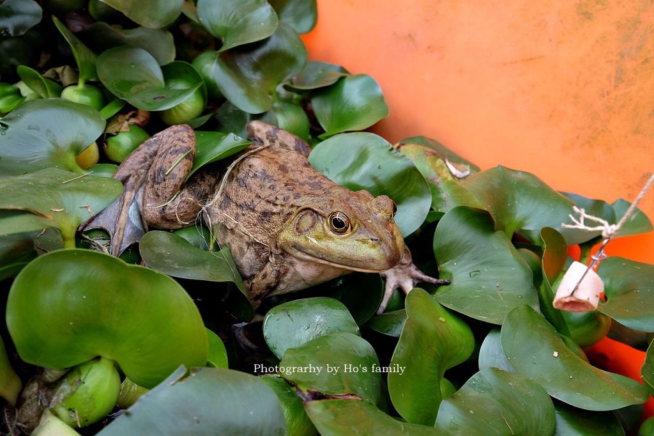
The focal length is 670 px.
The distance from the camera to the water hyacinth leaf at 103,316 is 27.9 cm.
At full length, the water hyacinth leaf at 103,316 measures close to 8.3 cm.
